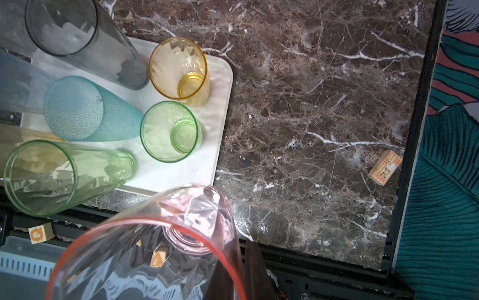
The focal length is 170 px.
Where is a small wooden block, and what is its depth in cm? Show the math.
Location: (385, 167)
Opposite edges: (374, 182), (395, 153)
Span in pixels = √((395 − 374)² + (182 − 153)²) = 36 px
True span ≈ 6.5 cm
Distance = focal length × true span / span in pixels = 170 × 6.5 / 36 = 30.7 cm
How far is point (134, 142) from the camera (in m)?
0.33
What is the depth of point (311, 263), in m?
0.34
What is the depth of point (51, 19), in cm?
20.7
